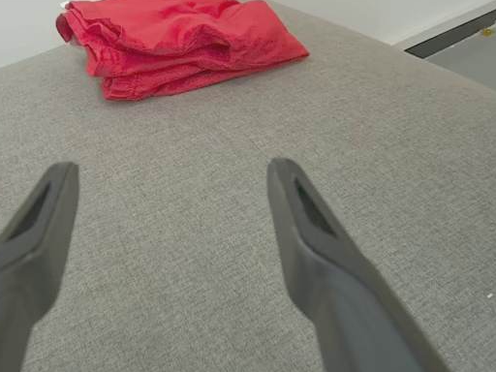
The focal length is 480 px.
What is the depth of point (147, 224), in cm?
24.4
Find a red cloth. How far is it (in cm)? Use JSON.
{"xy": [173, 40], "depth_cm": 31.6}
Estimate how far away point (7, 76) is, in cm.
44.4
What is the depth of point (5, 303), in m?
0.073
